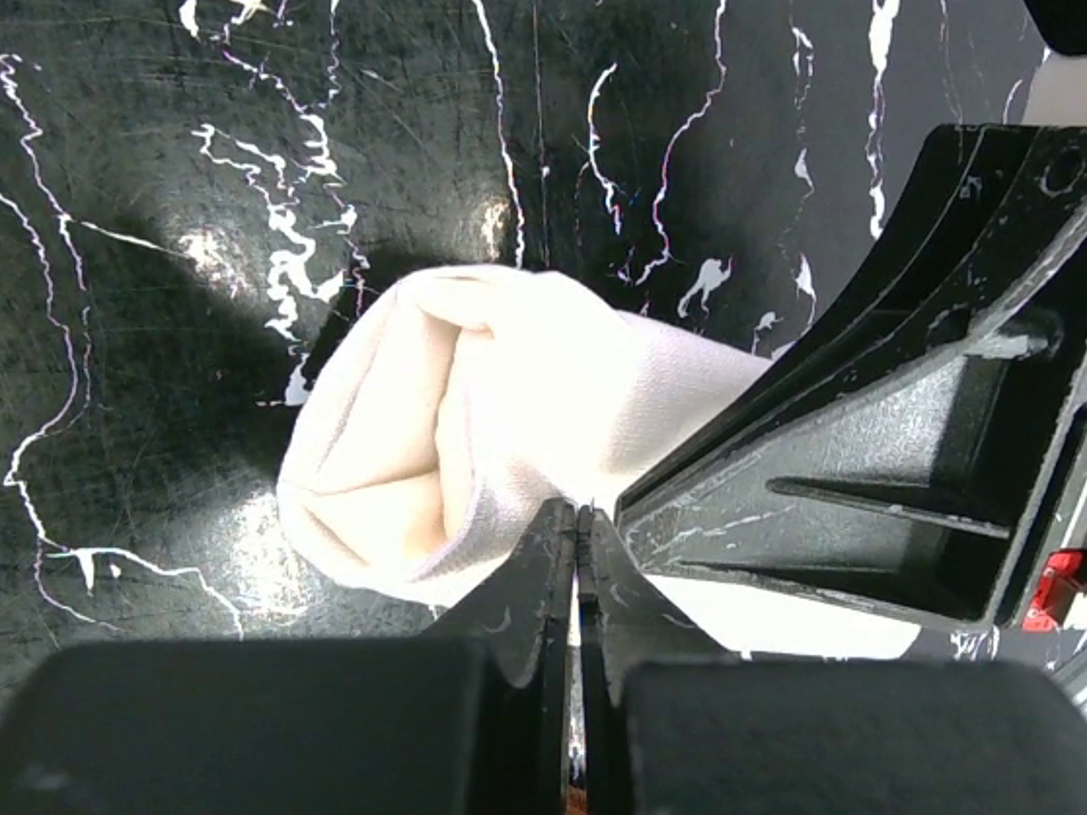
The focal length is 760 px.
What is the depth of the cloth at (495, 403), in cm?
15.7
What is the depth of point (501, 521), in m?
0.145
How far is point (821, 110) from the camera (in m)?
0.228
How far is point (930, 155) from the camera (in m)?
0.172
